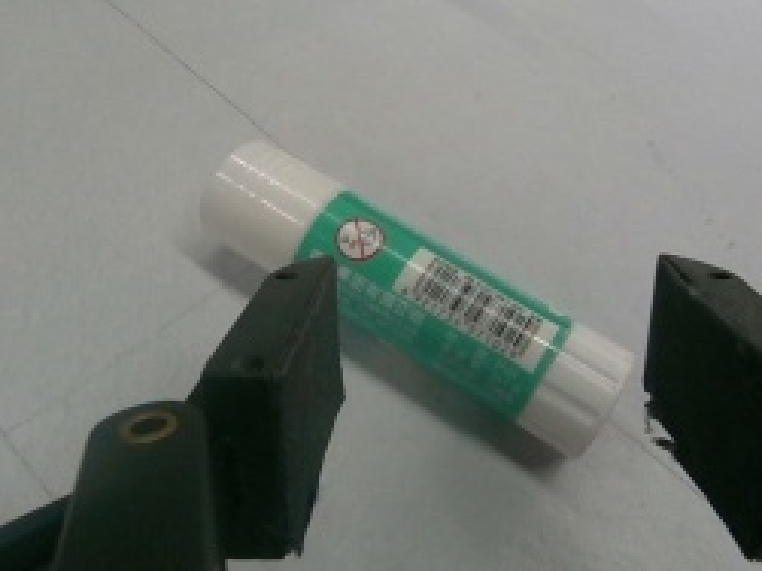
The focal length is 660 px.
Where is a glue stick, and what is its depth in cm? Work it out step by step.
Pixel: (529, 359)
Endpoints: (211, 179), (608, 409)
Span in the image = √((608 − 211)² + (409 − 179)²) = 459 px
Actual span ≈ 9.6 cm
Distance = focal length × actual span / span in the image = 660 × 9.6 / 459 = 13.8 cm
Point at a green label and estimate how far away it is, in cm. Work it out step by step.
Pixel: (472, 326)
Endpoints: (311, 232), (545, 372)
Span in the image = √((545 − 311)² + (372 − 232)²) = 273 px
Actual span ≈ 5.6 cm
Distance = focal length × actual span / span in the image = 660 × 5.6 / 273 = 13.5 cm
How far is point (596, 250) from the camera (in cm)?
17.9
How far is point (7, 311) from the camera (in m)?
0.144
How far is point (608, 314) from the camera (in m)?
0.167
